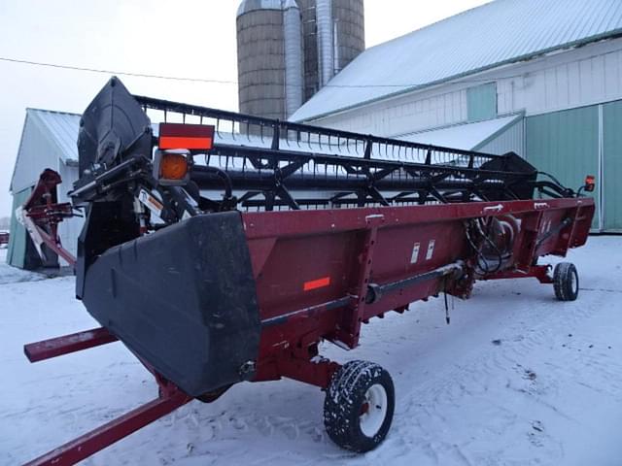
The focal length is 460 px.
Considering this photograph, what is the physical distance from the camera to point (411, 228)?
3.00m

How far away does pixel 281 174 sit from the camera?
3477mm

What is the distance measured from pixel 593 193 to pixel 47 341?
42.6 feet

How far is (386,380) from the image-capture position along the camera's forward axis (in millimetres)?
2473

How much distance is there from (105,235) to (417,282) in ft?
6.49

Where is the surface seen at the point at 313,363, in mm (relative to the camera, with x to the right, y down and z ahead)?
(13, 707, 2490)

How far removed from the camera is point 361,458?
89.9 inches

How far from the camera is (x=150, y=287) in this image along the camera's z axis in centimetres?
189

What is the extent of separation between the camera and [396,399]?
116 inches

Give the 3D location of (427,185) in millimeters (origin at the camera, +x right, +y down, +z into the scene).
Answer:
(1271, -516, 5035)

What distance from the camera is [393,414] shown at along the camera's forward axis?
2543 millimetres

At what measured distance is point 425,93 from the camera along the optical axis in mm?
15320

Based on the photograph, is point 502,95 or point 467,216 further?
point 502,95

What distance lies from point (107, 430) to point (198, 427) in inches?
34.3

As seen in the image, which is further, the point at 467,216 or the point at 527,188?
the point at 527,188

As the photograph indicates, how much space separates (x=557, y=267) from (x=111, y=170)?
488 centimetres

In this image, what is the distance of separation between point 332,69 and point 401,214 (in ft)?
64.8

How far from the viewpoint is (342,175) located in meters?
4.30

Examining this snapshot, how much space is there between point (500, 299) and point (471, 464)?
3.70 meters

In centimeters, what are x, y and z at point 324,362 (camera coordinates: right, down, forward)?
(7, 71, 251)

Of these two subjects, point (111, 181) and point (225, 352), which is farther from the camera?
point (111, 181)

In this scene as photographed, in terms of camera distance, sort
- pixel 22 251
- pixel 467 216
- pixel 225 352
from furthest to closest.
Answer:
pixel 22 251, pixel 467 216, pixel 225 352

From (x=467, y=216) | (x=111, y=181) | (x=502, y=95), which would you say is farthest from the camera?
(x=502, y=95)
